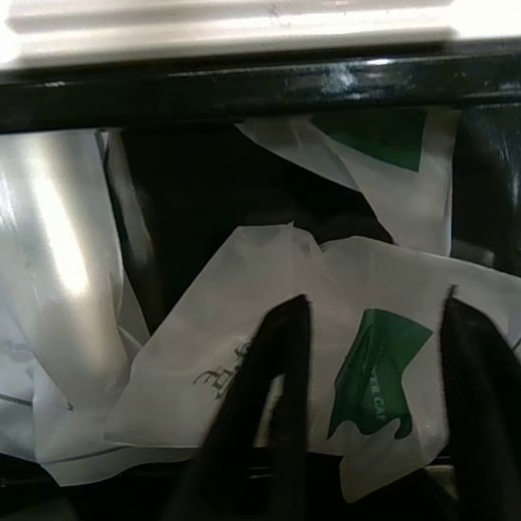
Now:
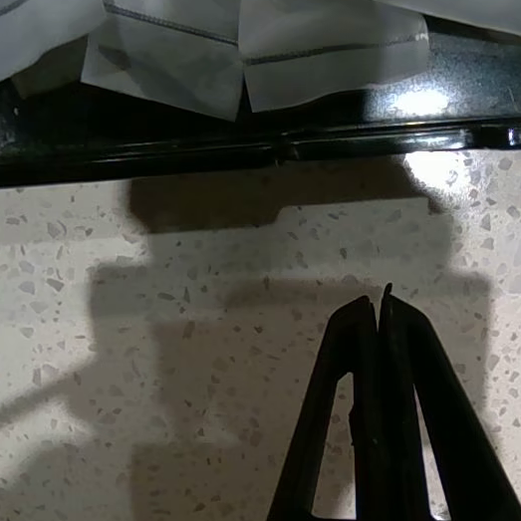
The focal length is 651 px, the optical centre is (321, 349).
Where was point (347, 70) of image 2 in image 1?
[144, 455]
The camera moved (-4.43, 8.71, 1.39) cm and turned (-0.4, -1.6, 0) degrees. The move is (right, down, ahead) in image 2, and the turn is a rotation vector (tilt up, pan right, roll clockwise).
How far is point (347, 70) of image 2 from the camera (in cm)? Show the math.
In image 1: (144, 455)
Lens distortion: small
Without the rotation = (144, 455) rotated by (0.4, 1.6, 0) degrees = (164, 450)
Shift in y = 450 − 70 = 380 px
Pixels from centre = 450 − 349 = 101 px
Depth = (focal length × move down − pixels from centre × move ahead) / shift = (651 × 8.71 − 101 × 1.39) / 380 = (5670.21 − 140.39) / 380 = 5529.82 / 380 = 14.6 cm
